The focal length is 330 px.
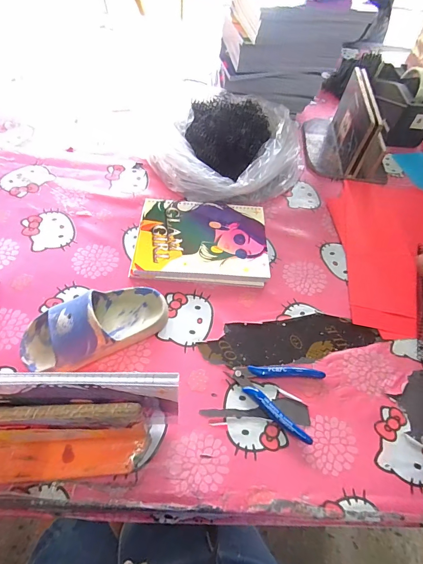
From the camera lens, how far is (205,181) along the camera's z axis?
54.2cm

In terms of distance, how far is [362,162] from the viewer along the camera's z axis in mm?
628

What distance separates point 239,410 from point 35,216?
0.433m

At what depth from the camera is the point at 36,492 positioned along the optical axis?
0.336 metres

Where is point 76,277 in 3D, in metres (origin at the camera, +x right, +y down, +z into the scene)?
(-0.195, -0.006, 0.480)

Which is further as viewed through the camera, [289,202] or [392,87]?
[392,87]

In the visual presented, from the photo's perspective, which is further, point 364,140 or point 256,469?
point 364,140

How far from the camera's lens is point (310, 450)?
37.6 cm

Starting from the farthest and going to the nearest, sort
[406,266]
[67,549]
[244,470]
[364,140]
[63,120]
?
[63,120]
[364,140]
[406,266]
[67,549]
[244,470]

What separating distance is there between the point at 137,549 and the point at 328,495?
25.8cm

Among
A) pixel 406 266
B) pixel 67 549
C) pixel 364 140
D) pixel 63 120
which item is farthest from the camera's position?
pixel 63 120

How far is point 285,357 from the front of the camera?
17.25 inches

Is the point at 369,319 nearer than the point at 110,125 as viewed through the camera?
Yes

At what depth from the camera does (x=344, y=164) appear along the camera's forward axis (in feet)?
2.187

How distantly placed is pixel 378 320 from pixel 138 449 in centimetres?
36.3

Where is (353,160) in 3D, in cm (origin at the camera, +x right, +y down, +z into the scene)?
(26.8, -22.9, 62.6)

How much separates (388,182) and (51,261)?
2.098 ft

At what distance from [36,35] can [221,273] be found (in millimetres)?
998

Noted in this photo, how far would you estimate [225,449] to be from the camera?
37.1cm

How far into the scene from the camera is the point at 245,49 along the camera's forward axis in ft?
1.931

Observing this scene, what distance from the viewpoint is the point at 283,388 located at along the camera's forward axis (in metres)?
0.414

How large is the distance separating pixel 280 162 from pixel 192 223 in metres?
0.187

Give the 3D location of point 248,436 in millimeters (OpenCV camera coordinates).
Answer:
(42, 176, 379)
